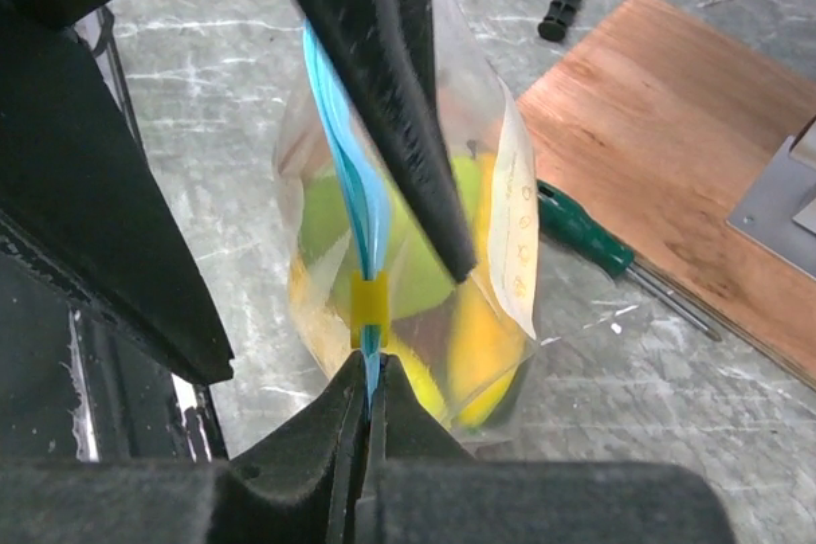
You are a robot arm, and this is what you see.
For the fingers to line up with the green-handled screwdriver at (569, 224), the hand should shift 12.0 cm right.
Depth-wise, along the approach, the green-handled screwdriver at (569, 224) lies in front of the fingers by 20.3 cm.
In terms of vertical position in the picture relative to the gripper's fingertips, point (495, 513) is further down.
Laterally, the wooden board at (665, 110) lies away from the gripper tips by 20.7 cm right.
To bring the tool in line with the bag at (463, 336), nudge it right.
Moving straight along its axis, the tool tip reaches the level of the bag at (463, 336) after 5.8 cm.
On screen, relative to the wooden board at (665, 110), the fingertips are lower.
